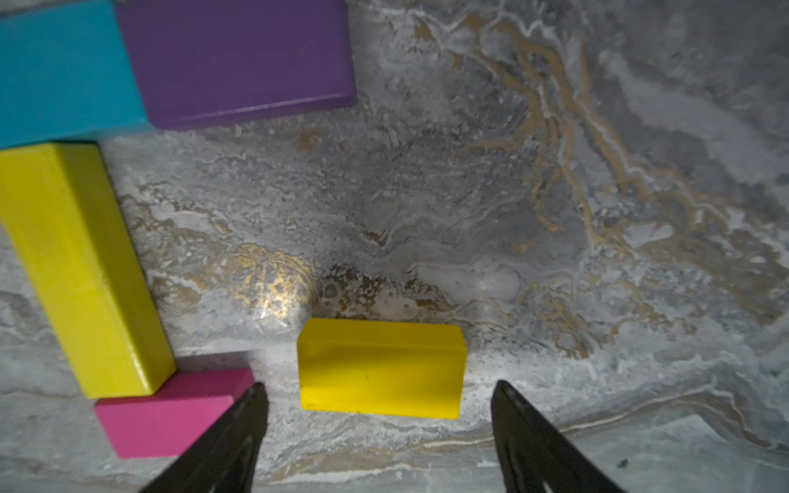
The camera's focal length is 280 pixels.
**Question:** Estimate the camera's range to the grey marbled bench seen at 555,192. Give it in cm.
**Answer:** about 9.7 centimetres

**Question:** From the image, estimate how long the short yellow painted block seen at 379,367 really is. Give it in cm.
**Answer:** about 6.1 centimetres

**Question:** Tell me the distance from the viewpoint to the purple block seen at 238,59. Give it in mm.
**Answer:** about 77 millimetres

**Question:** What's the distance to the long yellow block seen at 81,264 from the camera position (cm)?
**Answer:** about 9.6 centimetres

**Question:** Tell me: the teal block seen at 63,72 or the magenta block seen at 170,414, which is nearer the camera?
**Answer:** the teal block

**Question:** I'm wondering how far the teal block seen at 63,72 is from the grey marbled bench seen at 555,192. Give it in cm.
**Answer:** about 15.8 centimetres

